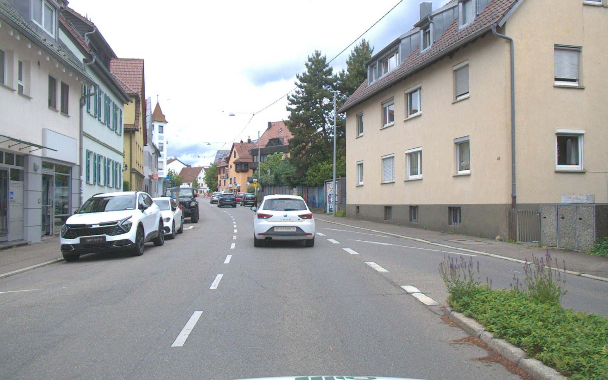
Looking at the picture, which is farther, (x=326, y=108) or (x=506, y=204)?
(x=326, y=108)

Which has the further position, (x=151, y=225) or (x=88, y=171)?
(x=88, y=171)

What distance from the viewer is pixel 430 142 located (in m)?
22.7

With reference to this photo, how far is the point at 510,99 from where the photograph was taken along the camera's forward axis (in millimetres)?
17421

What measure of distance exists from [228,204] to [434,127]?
105ft

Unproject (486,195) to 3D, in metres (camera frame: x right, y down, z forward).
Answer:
(6.44, 0.28, 18.60)

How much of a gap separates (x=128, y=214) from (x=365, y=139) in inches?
776

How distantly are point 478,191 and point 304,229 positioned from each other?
8450mm

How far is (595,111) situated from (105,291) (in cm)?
1729

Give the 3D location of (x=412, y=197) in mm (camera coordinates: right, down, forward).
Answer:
(4950, 468, 24454)

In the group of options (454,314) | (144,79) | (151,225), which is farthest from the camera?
(144,79)

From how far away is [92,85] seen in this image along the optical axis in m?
21.1

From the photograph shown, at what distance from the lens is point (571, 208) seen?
1451cm

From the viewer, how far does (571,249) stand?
47.4 ft

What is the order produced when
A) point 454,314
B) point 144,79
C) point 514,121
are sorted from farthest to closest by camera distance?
point 144,79
point 514,121
point 454,314

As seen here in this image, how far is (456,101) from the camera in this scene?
2067 cm

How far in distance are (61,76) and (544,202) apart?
1791 cm

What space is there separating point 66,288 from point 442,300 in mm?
6154

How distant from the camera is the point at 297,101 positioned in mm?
40801

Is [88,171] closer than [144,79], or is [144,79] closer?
[88,171]

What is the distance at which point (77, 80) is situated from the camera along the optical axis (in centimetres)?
1938

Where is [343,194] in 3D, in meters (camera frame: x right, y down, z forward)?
(2.44, 0.53, 36.00)

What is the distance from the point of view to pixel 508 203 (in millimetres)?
17174
